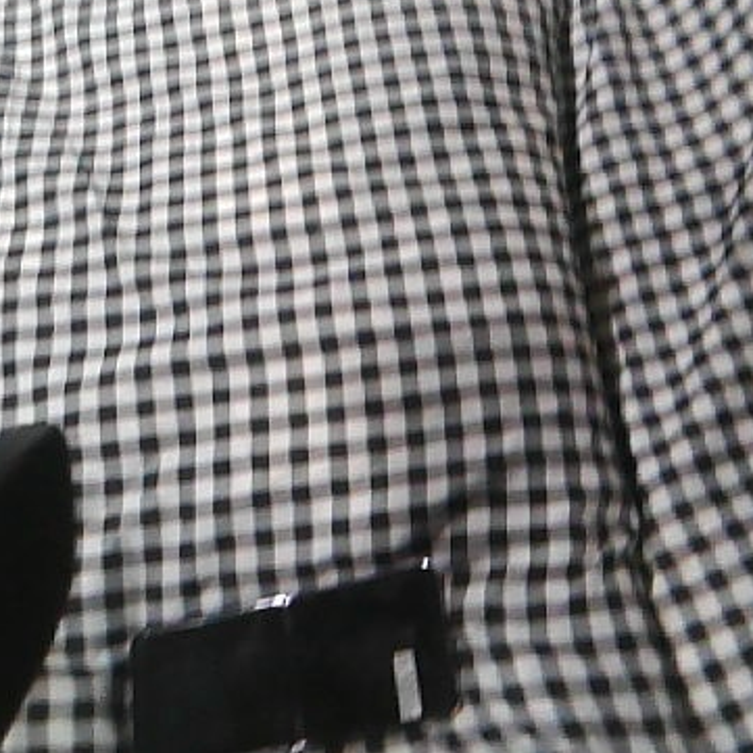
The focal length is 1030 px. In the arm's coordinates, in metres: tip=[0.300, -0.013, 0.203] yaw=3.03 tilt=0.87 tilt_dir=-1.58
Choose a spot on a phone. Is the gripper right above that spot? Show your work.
Phone: pixel (288, 685)
Where the gripper would land: (546, 726)
Gap right in the picture ≈ -0.121 m
Gap up in the picture ≈ 0.016 m
Picture right, in the arm's axes = (cos(yaw), sin(yaw)) = (cos(3.03), sin(3.03)) = (-0.994, 0.111)
Picture up, in the arm's axes = (-sin(yaw), cos(yaw)) = (-0.111, -0.994)
Move = gap right × picture right + gap up × picture up = -0.121 × (-0.994, 0.111) + 0.016 × (-0.111, -0.994) = (0.118, -0.029) m
Goal = tip + move = (0.300, -0.013) + (0.118, -0.029) = (0.418, -0.042) m
Distance to move = √(0.118² + (-0.029)²) = 0.122 m
Lined up (within 0.02 m)? 0.122 ≥ 0.02, so no
